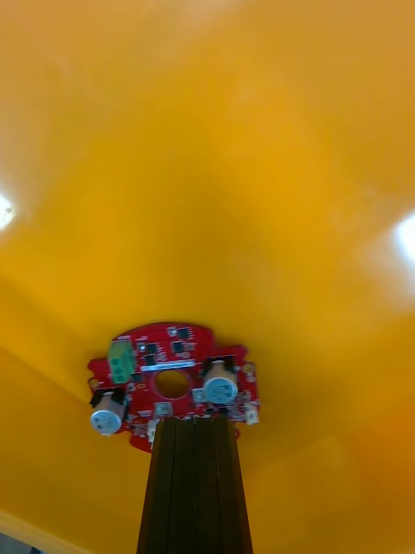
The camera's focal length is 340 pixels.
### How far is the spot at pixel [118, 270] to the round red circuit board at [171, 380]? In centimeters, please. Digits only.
7.0

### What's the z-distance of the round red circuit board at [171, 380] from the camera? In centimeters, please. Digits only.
18.5

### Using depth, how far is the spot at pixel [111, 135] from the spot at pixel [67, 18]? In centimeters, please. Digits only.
3.8

